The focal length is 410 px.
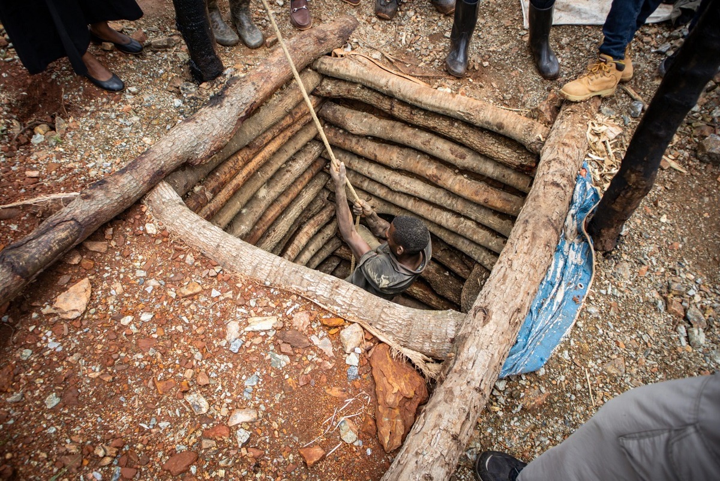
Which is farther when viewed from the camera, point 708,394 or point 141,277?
point 141,277

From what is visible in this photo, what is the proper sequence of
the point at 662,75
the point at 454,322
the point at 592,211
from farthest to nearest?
the point at 662,75 → the point at 592,211 → the point at 454,322

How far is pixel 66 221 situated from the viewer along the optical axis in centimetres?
262

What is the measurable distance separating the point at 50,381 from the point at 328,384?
1.51m

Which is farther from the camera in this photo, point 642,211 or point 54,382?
point 642,211

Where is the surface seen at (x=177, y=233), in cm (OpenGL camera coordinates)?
(-127, 5, -288)

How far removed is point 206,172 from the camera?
11.5 ft

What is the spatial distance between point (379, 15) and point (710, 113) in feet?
11.3

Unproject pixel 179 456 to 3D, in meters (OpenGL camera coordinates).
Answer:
(-0.92, -1.10, -2.11)

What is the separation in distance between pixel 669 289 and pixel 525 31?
315 centimetres

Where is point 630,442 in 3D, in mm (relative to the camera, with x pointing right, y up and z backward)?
(939, -701, -1433)

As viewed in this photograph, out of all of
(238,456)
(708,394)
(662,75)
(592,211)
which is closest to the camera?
(708,394)

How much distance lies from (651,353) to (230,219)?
3508 mm

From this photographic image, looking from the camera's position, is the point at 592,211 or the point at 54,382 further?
the point at 592,211

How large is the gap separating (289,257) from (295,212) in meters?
0.52

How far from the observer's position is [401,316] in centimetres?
259

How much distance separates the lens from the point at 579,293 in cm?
300

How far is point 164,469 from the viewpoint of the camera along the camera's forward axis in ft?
6.77

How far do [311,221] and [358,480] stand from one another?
10.7 ft

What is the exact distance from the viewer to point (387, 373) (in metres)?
2.42

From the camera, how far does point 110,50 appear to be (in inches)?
150

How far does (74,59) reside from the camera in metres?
3.14

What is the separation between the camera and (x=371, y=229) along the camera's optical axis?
4.41 meters
